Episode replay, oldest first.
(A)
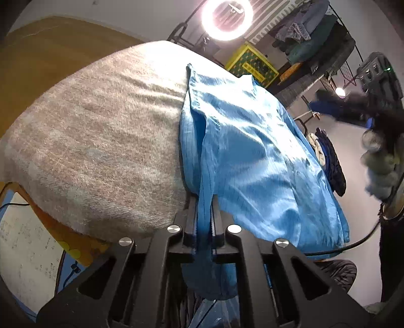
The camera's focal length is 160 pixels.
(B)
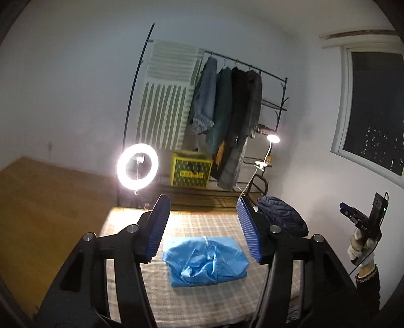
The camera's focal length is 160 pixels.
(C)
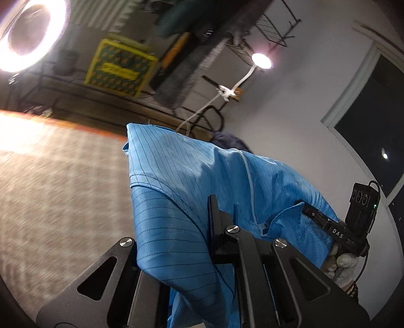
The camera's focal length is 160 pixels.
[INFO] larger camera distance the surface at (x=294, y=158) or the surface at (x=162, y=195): The surface at (x=294, y=158)
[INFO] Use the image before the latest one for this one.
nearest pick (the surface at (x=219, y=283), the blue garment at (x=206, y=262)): The surface at (x=219, y=283)
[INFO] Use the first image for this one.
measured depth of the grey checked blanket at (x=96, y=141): 11.0 cm
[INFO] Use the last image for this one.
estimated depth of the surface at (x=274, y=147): 118.6 cm
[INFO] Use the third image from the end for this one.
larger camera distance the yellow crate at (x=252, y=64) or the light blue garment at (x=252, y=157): The yellow crate
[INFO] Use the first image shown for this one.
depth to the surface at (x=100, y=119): 12.4 cm
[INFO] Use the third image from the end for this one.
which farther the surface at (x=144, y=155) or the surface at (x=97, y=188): The surface at (x=144, y=155)
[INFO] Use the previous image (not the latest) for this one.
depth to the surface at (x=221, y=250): 59.5 cm
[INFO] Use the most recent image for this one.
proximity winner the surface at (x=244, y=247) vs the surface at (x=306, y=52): The surface at (x=244, y=247)
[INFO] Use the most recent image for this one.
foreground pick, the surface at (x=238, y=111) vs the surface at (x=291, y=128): The surface at (x=291, y=128)
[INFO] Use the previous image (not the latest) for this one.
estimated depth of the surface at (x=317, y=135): 130.8 cm
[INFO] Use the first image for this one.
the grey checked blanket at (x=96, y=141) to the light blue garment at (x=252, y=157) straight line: 17.4 cm
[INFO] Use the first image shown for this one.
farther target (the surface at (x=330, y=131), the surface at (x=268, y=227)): The surface at (x=330, y=131)
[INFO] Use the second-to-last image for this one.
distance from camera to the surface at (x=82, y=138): 137.4 cm
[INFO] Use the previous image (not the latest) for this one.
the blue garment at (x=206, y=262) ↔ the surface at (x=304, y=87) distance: 208.4 cm
